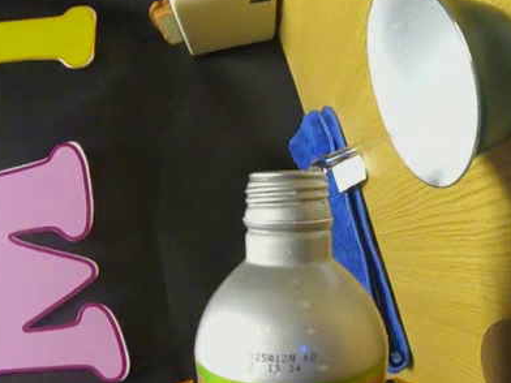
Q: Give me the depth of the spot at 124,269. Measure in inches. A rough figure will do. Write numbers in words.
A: seventeen inches
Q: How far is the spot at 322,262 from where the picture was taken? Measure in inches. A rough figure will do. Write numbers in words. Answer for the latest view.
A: four inches
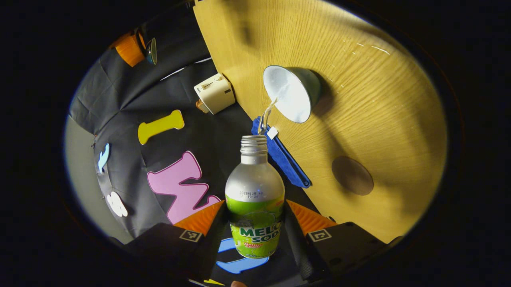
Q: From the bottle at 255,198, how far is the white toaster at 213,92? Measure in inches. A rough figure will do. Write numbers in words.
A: eighteen inches
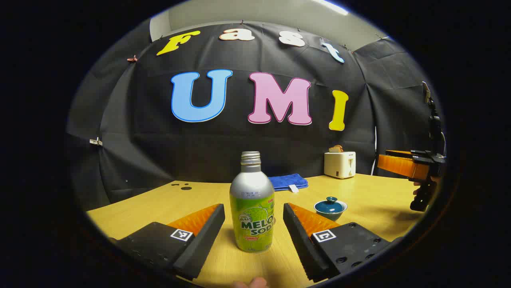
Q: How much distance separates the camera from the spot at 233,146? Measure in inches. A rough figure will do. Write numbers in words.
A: nineteen inches
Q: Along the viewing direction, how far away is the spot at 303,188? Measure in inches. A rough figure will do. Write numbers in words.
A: seventeen inches
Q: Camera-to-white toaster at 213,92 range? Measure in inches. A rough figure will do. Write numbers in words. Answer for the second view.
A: seventeen inches
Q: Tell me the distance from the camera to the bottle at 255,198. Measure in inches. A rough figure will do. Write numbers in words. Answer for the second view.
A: four inches
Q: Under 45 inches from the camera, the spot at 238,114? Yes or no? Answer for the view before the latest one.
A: yes
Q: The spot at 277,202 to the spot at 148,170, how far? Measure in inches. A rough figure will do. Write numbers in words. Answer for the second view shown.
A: twenty-two inches
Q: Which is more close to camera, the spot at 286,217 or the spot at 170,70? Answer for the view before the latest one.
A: the spot at 286,217
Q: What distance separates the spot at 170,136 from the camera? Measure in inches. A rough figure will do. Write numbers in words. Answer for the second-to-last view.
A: nineteen inches
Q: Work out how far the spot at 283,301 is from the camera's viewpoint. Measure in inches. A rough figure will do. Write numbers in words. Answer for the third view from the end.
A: four inches
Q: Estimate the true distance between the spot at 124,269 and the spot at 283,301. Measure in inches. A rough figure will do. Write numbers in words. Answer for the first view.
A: fourteen inches
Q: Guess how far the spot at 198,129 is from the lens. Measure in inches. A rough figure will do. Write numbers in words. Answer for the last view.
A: eighteen inches
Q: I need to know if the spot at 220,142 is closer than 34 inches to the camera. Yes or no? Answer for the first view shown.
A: yes
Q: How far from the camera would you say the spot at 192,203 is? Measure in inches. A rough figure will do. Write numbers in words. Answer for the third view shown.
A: twelve inches
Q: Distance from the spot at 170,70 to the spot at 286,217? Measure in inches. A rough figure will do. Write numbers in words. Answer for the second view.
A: thirty inches
